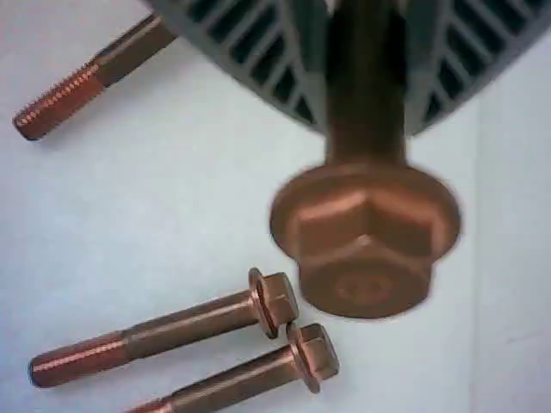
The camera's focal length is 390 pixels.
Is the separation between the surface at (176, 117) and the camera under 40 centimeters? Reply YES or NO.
YES

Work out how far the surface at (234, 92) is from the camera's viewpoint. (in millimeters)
~265 millimeters

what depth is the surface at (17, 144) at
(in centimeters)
~27.8 centimeters

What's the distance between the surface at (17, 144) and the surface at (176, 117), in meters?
~0.117 meters

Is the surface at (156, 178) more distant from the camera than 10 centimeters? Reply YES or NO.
YES

